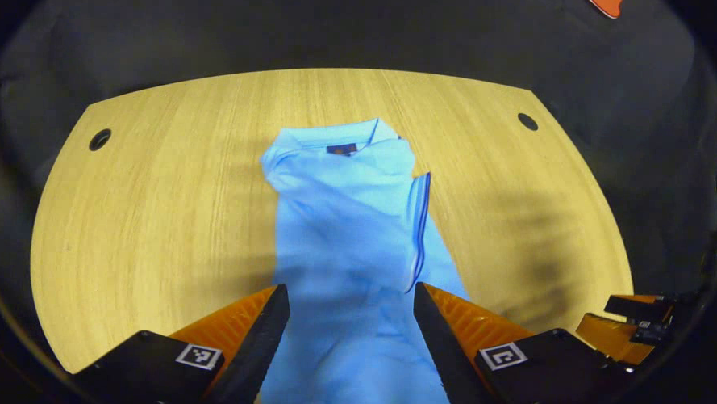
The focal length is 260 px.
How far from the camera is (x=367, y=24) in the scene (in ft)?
1.075

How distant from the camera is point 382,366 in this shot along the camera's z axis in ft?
0.704

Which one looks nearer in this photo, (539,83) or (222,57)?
(222,57)

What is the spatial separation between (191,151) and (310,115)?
197 mm

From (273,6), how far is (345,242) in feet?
1.303

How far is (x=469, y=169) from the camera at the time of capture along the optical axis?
14.41 inches

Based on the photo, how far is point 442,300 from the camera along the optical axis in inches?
5.12

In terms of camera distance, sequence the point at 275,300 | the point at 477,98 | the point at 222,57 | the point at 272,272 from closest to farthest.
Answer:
the point at 275,300
the point at 272,272
the point at 222,57
the point at 477,98

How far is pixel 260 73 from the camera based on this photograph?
418 millimetres

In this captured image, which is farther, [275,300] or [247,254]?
[247,254]

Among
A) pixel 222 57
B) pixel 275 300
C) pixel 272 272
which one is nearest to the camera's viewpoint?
pixel 275 300

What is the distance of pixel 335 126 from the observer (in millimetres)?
363

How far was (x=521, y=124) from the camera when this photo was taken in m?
0.452

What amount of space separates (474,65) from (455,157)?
27.1 centimetres

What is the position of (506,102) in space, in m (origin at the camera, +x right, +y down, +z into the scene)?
(0.344, -0.255, 0.485)

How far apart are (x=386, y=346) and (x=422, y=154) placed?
29.2 cm

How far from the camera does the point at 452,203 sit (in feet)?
1.087

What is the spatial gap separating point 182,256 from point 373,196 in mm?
246

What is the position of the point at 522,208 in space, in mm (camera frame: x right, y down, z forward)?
(252, 16, 341)

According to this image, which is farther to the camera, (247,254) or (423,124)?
(423,124)

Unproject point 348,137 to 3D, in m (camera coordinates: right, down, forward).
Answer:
(-0.014, -0.104, 0.357)

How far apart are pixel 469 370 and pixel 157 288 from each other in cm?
31.4

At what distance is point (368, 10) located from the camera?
0.971 ft
